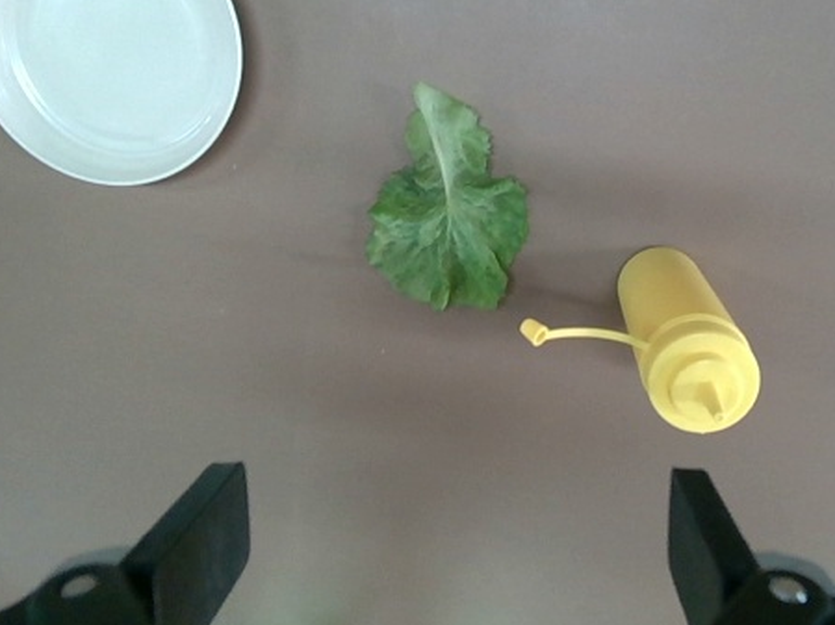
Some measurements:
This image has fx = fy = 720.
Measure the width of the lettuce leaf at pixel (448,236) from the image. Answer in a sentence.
The breadth of the lettuce leaf at pixel (448,236) is about 11.3 cm.
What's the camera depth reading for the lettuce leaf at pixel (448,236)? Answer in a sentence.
The lettuce leaf at pixel (448,236) is at a depth of 53.3 cm.
